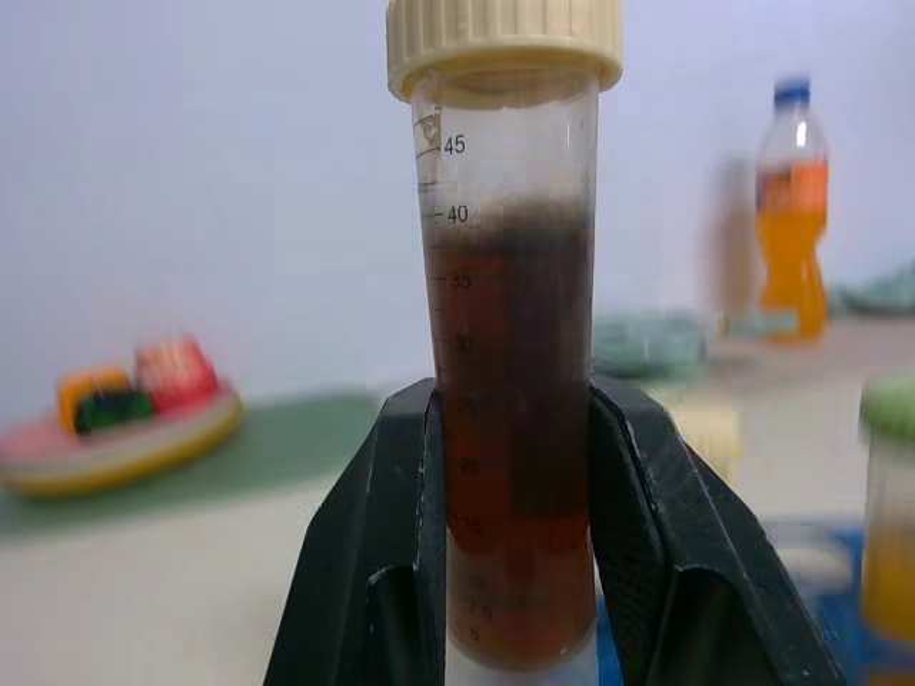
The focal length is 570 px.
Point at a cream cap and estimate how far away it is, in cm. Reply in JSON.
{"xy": [431, 32], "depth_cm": 6.7}
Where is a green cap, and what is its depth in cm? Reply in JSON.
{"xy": [888, 400], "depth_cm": 15.2}
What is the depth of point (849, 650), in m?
0.17
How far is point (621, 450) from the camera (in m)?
0.07
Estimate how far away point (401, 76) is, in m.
0.07
